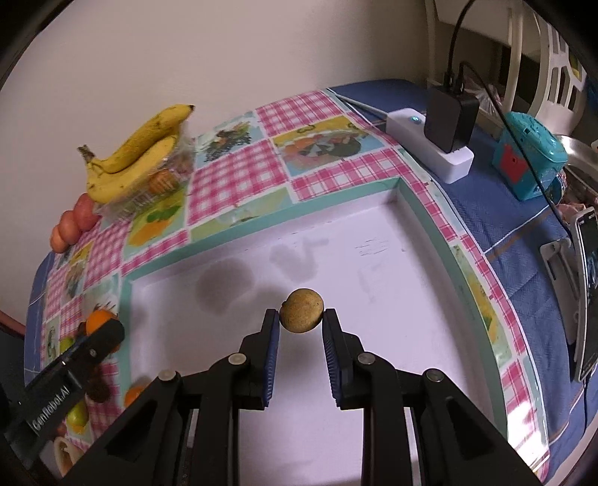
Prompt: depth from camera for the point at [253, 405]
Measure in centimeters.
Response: about 6.3 cm

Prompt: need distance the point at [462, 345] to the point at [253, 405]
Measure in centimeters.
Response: about 14.8 cm

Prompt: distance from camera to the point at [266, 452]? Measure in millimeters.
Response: about 121 mm

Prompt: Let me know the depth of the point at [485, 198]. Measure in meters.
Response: about 0.174 m

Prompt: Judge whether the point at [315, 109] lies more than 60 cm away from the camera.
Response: nope

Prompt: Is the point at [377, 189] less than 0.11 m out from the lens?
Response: nope

